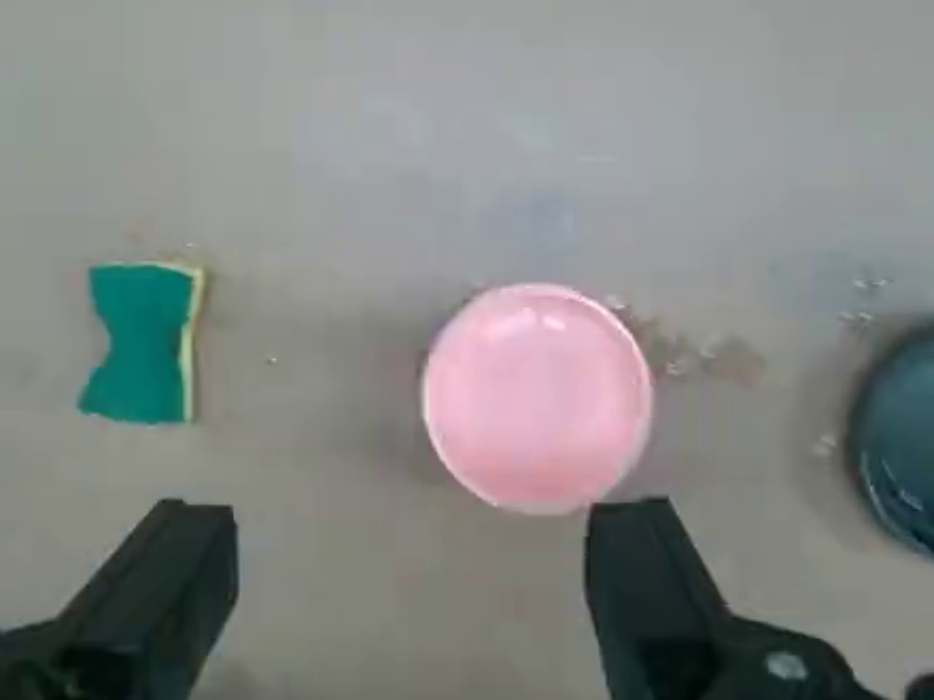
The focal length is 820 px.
Query: Tell me the width of the pink bowl @ (x=535, y=391) in the real world.
(A) 142 millimeters
(B) 212 millimeters
Result: (A) 142 millimeters
Query: Tell me how far into the scene the pink bowl @ (x=535, y=391) sits, measured from the camera.
(A) 288 millimeters
(B) 527 millimeters
Result: (B) 527 millimeters
Query: What's the 3D distance the pink bowl @ (x=535, y=391) to the green sponge @ (x=149, y=302)?
(A) 258 millimeters
(B) 554 millimeters
Result: (A) 258 millimeters
